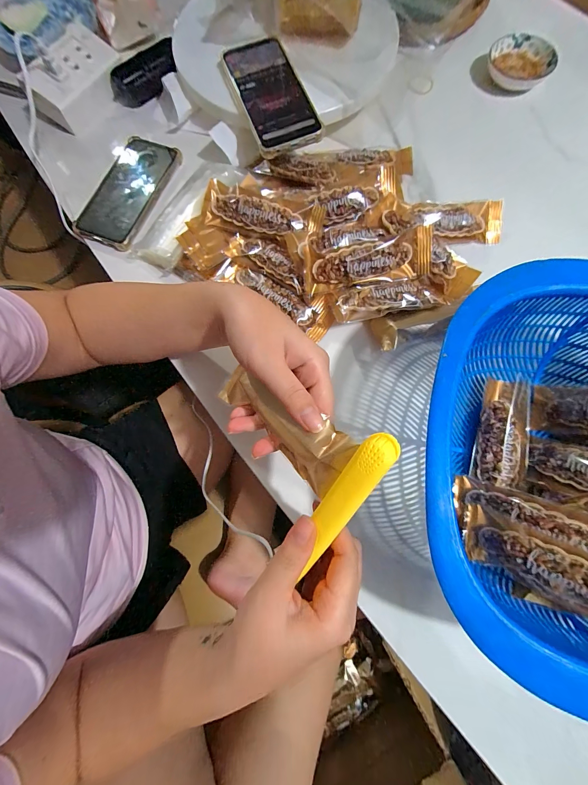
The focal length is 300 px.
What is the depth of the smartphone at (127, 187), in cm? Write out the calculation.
Opposite edges: (157, 143), (96, 242)
Physical size parallel to the image plane ≈ 15.3 cm
Size in the image = √((157 - 96)² + (242 - 143)²) = 116 px
Depth = focal length · physical size / size in the image = 300 · 15.3 / 116 = 39.6 cm
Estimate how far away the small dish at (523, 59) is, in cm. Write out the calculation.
Opposite edges: (487, 62), (557, 62)
Physical size parallel to the image plane ≈ 9.8 cm
Size in the image = 557 - 487 = 70 px
Depth = focal length · physical size / size in the image = 300 · 9.8 / 70 = 42.0 cm
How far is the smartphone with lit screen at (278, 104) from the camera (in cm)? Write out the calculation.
Opposite edges: (245, 44), (295, 148)
Physical size parallel to the image plane ≈ 14.2 cm
Size in the image = √((295 - 245)² + (148 - 44)²) = 115 px
Depth = focal length · physical size / size in the image = 300 · 14.2 / 115 = 37.0 cm
